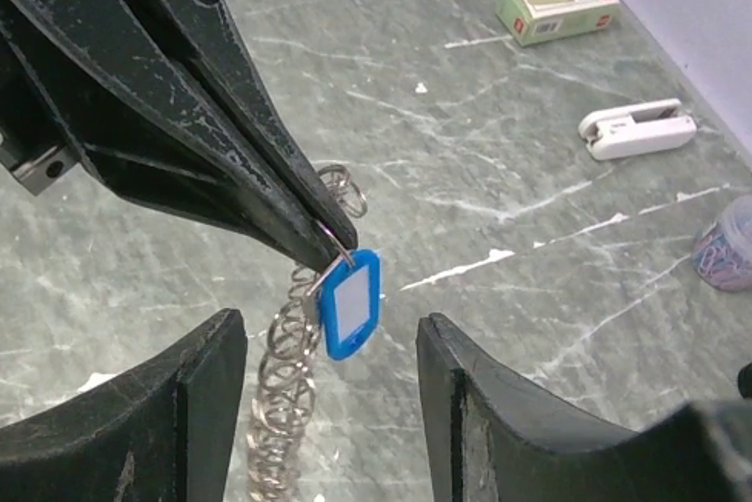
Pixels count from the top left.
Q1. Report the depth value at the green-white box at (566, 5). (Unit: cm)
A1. 59.0 cm

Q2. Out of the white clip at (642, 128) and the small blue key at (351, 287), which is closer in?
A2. the small blue key

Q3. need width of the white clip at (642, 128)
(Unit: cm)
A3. 4.4 cm

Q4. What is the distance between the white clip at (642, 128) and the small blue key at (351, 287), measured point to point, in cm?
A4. 45.0 cm

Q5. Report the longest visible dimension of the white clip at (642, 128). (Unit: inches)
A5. 3.9 in

